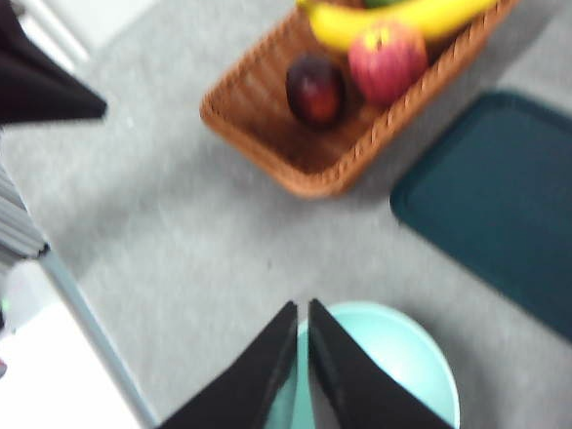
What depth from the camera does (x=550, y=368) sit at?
0.291 meters

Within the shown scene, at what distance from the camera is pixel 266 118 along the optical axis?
0.478m

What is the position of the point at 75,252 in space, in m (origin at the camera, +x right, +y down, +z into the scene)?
(-0.229, 0.041, 0.491)

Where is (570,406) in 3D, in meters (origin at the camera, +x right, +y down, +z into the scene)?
(0.182, 0.123, 0.277)

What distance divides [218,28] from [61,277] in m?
0.376

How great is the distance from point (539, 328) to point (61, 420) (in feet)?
1.306

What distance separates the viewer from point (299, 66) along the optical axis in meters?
0.404

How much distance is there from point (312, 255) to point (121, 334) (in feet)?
0.638

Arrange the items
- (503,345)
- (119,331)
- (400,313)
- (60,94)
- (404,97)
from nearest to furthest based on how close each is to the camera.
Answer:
1. (60,94)
2. (503,345)
3. (400,313)
4. (404,97)
5. (119,331)

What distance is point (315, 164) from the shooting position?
42.9cm

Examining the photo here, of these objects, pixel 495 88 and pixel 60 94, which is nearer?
pixel 60 94

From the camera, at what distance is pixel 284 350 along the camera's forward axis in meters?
0.093

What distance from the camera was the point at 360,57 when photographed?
1.261 ft

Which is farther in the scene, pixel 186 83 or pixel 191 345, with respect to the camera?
pixel 186 83

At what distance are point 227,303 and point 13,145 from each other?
0.441 metres

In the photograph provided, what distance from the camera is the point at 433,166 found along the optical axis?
1.278ft

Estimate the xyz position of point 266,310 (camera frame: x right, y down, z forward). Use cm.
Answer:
(-1.6, 8.3, 38.1)

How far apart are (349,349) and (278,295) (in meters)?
0.296

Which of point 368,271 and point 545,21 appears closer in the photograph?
point 368,271

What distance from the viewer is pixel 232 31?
23.30 inches

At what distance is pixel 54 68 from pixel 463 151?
0.319 metres

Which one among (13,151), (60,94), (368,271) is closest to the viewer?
(60,94)

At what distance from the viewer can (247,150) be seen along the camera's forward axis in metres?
0.395
